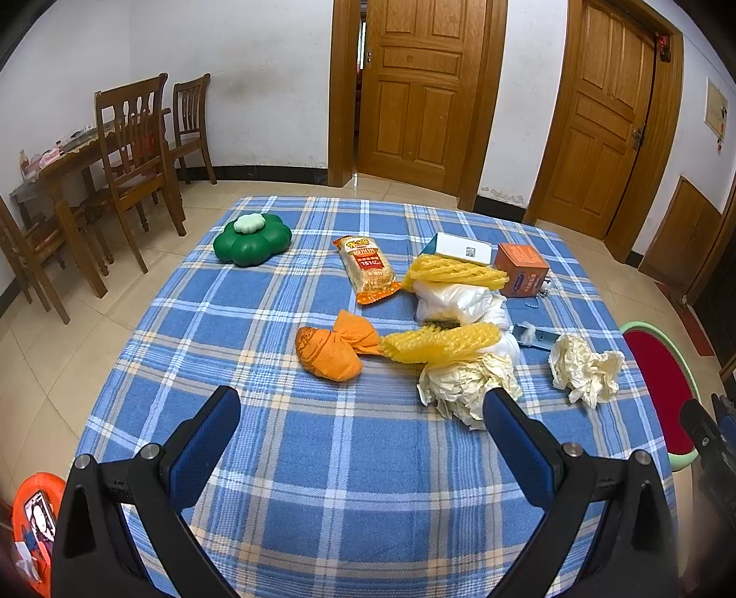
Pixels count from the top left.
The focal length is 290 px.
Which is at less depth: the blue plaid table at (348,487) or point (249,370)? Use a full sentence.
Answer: Looking at the blue plaid table at (348,487) and point (249,370), what sits nearer the lens is the blue plaid table at (348,487).
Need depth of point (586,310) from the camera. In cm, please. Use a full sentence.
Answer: The distance between the lens and point (586,310) is 29.2 centimetres.
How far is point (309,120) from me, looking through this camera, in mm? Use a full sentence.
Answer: Along the camera's viewing axis, point (309,120) is 1584 millimetres out.
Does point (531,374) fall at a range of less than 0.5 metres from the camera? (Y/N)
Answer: Y
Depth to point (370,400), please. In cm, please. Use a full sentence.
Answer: The z-distance from the camera to point (370,400) is 20.3 centimetres.
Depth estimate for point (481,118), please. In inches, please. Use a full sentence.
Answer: The camera sees point (481,118) at a depth of 52.8 inches.
